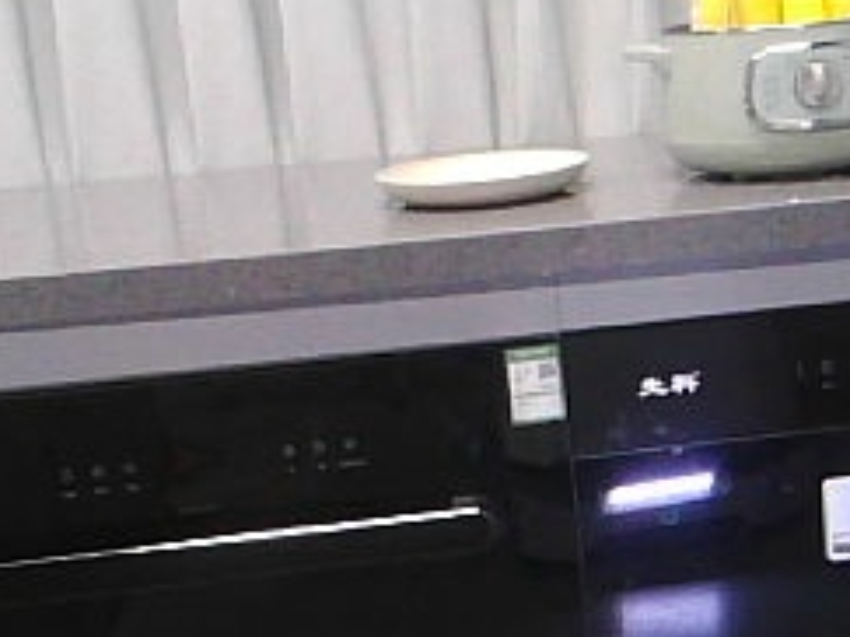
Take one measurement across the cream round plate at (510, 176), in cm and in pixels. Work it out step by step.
True size ~ 17.1 cm
Opposite edges: (387, 186), (582, 171)
Apparent size = sqrt((582 - 387)**2 + (186 - 171)**2) = 196 px
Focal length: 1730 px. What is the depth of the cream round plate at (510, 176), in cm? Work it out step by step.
Depth = focal length * true size / apparent size = 1730 * 17.1 / 196 = 150.9 cm
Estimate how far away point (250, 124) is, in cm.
195.7
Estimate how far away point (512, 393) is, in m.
1.42
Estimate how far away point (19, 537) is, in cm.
139.3
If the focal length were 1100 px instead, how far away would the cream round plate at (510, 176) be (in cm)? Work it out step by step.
Depth = focal length * true size / apparent size = 1100 * 17.1 / 196 = 96.0 cm
